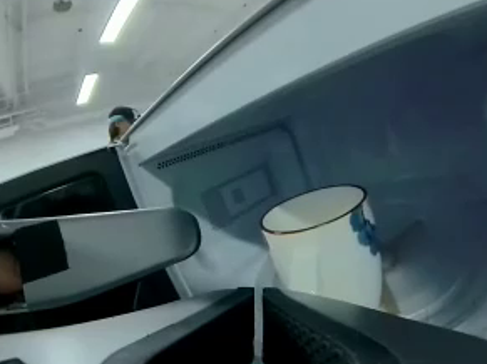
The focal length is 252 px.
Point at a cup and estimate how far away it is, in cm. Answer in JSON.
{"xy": [324, 242], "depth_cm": 13.8}
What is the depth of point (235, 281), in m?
0.289
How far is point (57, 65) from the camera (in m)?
3.423
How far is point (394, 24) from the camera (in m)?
0.066
